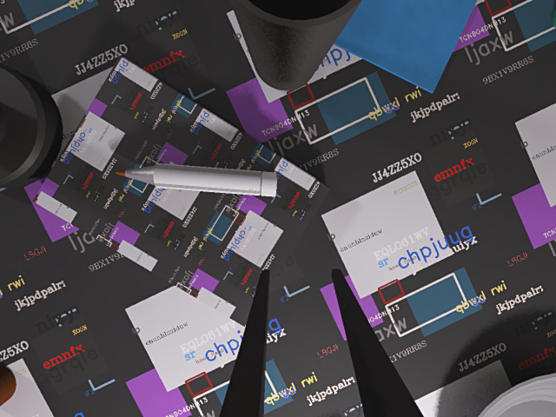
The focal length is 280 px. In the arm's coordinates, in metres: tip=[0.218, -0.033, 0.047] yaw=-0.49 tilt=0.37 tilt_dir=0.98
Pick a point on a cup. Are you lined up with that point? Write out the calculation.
Cup: pixel (290, 40)
Spot straight below the gripper: (291, 249)
Error right in the image ≈ -0.006 m
Error up in the image ≈ 0.117 m
Image right, in the arm's axes = (cos(yaw), sin(yaw)) = (cos(-0.49), sin(-0.49)) = (0.882, -0.471)
Image up, in the arm's axes = (-sin(yaw), cos(yaw)) = (0.471, 0.882)
Move = error right · image right + error up · image up = -0.006 · (0.882, -0.471) + 0.117 · (0.471, 0.882) = (0.050, 0.106) m
Target = tip + move = (0.218, -0.033) + (0.050, 0.106) = (0.268, 0.073) m
Distance to move = √(0.050² + 0.106²) = 0.117 m
Lined up (within 0.02 m)? 0.117 ≥ 0.02, so no
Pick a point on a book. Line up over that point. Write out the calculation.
Book: pixel (172, 221)
Spot straight below the gripper: (291, 249)
Error right in the image ≈ -0.088 m
Error up in the image ≈ 0.025 m
Image right, in the arm's axes = (cos(yaw), sin(yaw)) = (cos(-0.49), sin(-0.49)) = (0.882, -0.471)
Image up, in the arm's axes = (-sin(yaw), cos(yaw)) = (0.471, 0.882)
Move = error right · image right + error up · image up = -0.088 · (0.882, -0.471) + 0.025 · (0.471, 0.882) = (-0.066, 0.063) m
Target = tip + move = (0.218, -0.033) + (-0.066, 0.063) = (0.152, 0.030) m
Distance to move = √((-0.066)² + 0.063²) = 0.091 m
Lined up to begin with (within 0.02 m)? 0.091 ≥ 0.02, so no
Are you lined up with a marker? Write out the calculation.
Marker: pixel (206, 179)
Spot straight below the gripper: (291, 249)
Error right in the image ≈ -0.059 m
Error up in the image ≈ 0.055 m
Image right, in the arm's axes = (cos(yaw), sin(yaw)) = (cos(-0.49), sin(-0.49)) = (0.882, -0.471)
Image up, in the arm's axes = (-sin(yaw), cos(yaw)) = (0.471, 0.882)
Move = error right · image right + error up · image up = -0.059 · (0.882, -0.471) + 0.055 · (0.471, 0.882) = (-0.026, 0.076) m
Target = tip + move = (0.218, -0.033) + (-0.026, 0.076) = (0.192, 0.043) m
Distance to move = √((-0.026)² + 0.076²) = 0.080 m
Lined up (within 0.02 m)? 0.080 ≥ 0.02, so no
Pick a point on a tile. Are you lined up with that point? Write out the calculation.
Tile: pixel (407, 36)
Spot straight below the gripper: (291, 249)
Error right in the image ≈ 0.092 m
Error up in the image ≈ 0.167 m
Image right, in the arm's axes = (cos(yaw), sin(yaw)) = (cos(-0.49), sin(-0.49)) = (0.882, -0.471)
Image up, in the arm's axes = (-sin(yaw), cos(yaw)) = (0.471, 0.882)
Move = error right · image right + error up · image up = 0.092 · (0.882, -0.471) + 0.167 · (0.471, 0.882) = (0.160, 0.104) m
Target = tip + move = (0.218, -0.033) + (0.160, 0.104) = (0.378, 0.071) m
Distance to move = √(0.160² + 0.104²) = 0.191 m
Lined up (within 0.02 m)? 0.191 ≥ 0.02, so no
